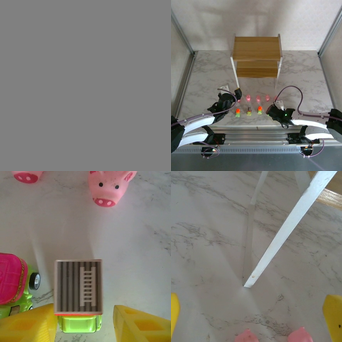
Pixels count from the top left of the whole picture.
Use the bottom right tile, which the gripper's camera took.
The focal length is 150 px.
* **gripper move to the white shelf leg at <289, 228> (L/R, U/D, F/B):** 0.032 m to the right, then 0.027 m up, then 0.059 m forward.
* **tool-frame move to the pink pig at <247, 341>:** 0.004 m to the left, then 0.086 m down, then 0.025 m forward.
